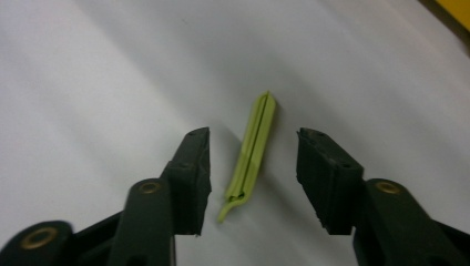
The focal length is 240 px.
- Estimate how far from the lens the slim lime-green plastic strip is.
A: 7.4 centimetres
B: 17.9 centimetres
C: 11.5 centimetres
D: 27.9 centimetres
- C: 11.5 centimetres
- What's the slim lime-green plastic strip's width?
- 1.1 centimetres.
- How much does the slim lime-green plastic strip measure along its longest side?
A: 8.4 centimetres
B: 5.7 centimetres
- B: 5.7 centimetres
